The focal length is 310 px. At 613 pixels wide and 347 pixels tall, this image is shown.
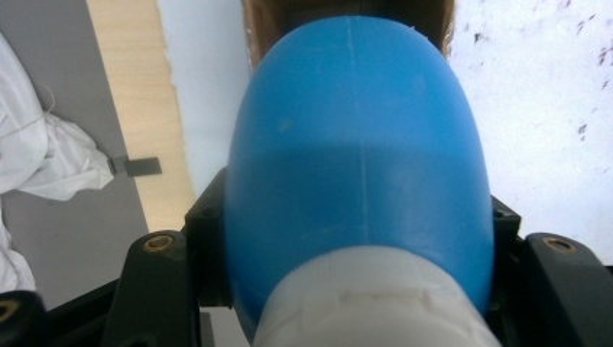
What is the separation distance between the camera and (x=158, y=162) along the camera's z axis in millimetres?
374

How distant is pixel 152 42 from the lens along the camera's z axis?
32.7 centimetres

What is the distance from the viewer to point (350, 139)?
6.8 centimetres

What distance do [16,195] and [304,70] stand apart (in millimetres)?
1506

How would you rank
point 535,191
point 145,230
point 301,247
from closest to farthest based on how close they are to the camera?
point 301,247, point 535,191, point 145,230

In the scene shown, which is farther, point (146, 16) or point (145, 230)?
point (145, 230)

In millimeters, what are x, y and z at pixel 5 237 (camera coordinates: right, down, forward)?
(-1152, 244, 1191)

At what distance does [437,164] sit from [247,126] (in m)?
0.045

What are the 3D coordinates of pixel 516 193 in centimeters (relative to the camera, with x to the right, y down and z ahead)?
(22.8, 2.1, 33.8)

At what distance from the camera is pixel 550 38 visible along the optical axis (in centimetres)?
28.9

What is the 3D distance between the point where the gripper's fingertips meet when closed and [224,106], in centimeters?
25.2

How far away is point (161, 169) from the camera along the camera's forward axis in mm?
377

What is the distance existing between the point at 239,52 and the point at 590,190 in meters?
0.395

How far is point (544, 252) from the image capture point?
0.225 feet

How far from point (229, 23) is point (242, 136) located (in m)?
0.273

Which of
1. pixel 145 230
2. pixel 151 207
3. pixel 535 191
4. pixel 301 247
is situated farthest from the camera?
pixel 145 230

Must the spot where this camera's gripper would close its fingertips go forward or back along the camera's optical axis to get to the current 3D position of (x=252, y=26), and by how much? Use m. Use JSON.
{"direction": "forward", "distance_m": 0.039}

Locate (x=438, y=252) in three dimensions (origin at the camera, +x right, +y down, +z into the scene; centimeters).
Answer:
(2.8, 1.7, 6.6)

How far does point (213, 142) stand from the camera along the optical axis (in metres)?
0.347

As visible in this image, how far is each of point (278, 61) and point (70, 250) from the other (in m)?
1.489

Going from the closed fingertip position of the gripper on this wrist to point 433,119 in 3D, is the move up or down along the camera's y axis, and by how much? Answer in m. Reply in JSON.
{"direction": "up", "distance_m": 0.020}

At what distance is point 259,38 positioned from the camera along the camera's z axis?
0.531 ft

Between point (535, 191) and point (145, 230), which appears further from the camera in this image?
point (145, 230)

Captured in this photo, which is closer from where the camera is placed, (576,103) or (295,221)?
(295,221)

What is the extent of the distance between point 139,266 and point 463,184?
0.073 meters

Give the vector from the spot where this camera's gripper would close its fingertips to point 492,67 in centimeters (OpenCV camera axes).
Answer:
(16.9, -11.0, 18.7)

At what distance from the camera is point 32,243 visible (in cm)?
120.4
